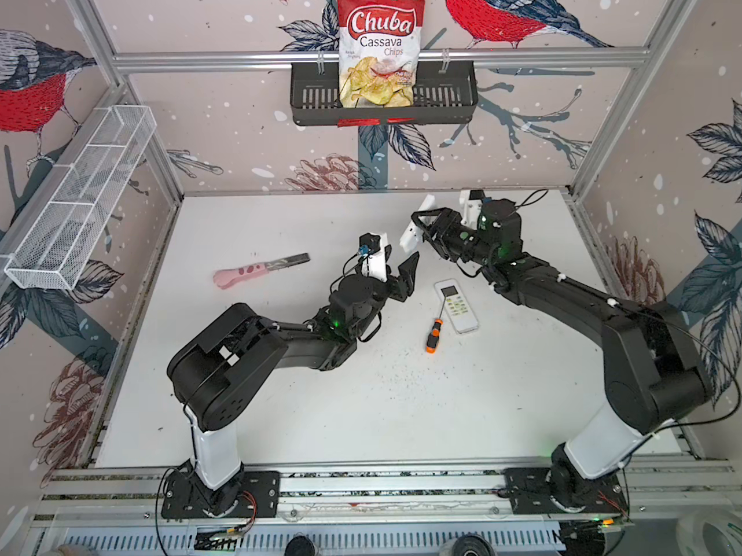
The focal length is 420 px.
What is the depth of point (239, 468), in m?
0.652
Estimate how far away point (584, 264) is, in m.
1.089
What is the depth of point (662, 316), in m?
0.491
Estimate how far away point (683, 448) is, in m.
0.807
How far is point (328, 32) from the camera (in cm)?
93.9
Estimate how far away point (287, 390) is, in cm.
87.2
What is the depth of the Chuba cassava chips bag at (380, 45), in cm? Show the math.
Real size ~ 17.4 cm
Opposite edges: (338, 45), (422, 45)
Apparent size = 422 - 338 = 84 px
Distance = focal length * real size / apparent size = 420 * 17.4 / 84 = 87.0 cm
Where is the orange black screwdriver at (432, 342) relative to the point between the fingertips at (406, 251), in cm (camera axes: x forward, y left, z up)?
5.7, -6.3, -20.2
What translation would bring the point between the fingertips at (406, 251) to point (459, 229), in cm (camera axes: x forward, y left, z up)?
-5.7, -9.6, 4.4
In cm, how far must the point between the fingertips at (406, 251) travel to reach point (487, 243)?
18.0
